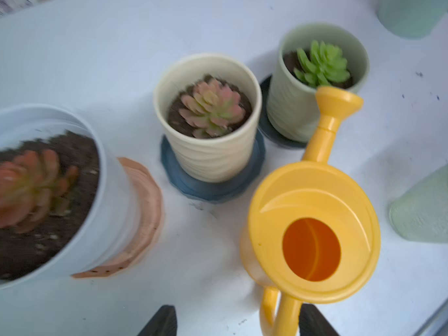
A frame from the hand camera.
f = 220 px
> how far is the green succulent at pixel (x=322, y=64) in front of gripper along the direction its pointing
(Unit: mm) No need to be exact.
about 212mm
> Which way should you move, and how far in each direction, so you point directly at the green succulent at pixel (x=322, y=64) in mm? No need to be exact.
right by 91mm and up by 95mm
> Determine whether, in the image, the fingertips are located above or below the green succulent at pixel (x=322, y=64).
below
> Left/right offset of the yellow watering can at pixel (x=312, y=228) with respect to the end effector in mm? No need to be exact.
right by 55mm
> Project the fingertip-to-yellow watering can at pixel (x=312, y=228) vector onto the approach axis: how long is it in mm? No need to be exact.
about 72mm
